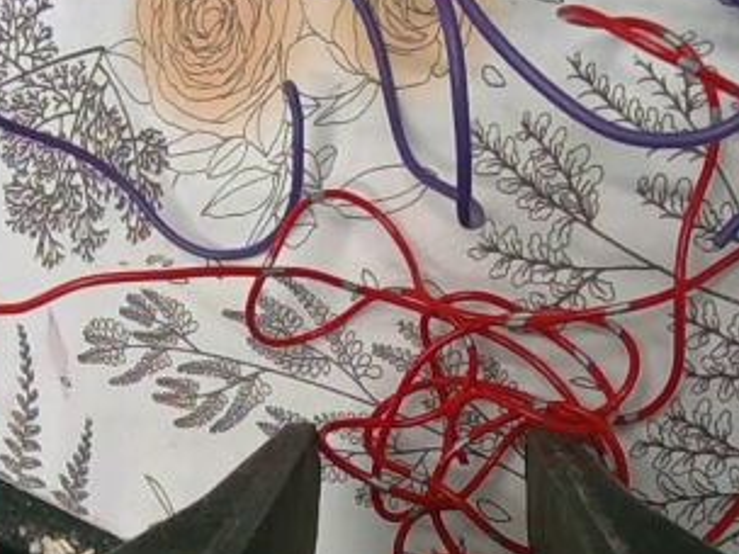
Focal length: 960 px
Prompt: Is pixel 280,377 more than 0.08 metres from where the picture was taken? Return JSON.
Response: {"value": true}

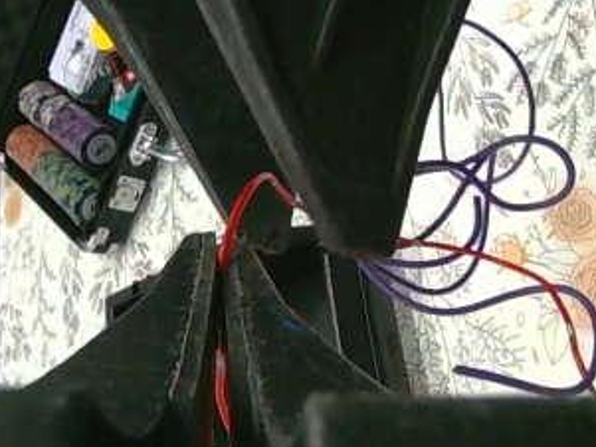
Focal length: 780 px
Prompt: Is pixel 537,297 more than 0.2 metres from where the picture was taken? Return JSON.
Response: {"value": true}

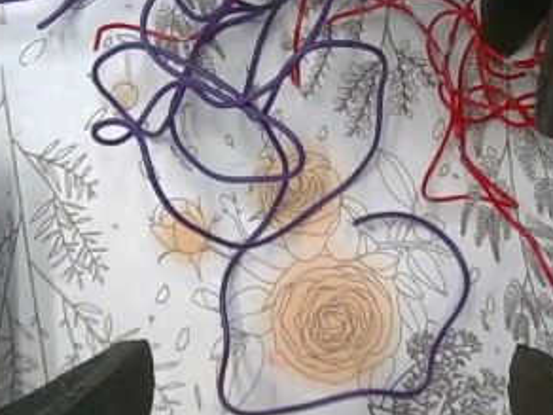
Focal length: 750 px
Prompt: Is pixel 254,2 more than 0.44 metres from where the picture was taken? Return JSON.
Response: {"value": false}

